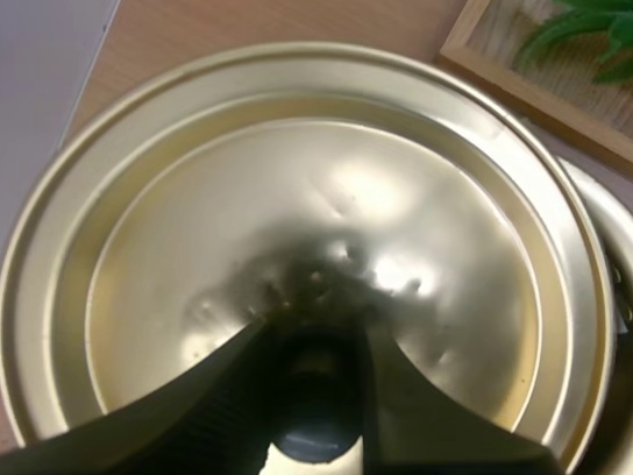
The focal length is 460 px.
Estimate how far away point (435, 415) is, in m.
0.070
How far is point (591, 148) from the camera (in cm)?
19.7
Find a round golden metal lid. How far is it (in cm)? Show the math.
Location: (318, 183)
Opposite edges: (13, 235), (604, 264)
Apparent size = sqrt((604 - 13)**2 + (264 - 235)**2) = 592 px
Physical size ~ 17.5 cm
Depth = focal length * physical size / apparent size = 460 * 17.5 / 592 = 13.6 cm
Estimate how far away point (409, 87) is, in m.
0.131
